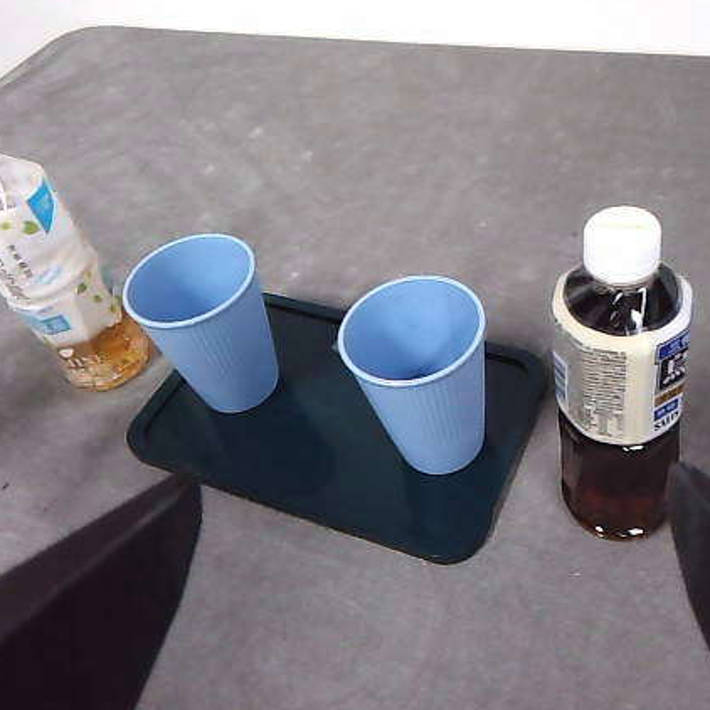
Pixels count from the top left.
Would a rightward sideways sweep of the gripper, in the camera's view, be the direction that could clip the bottle located at (7,214)? Return JSON.
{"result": "no"}
When adding a border on one side to centre the bottle located at (7,214), which side is left without a border, left or right? Return JSON.
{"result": "right"}
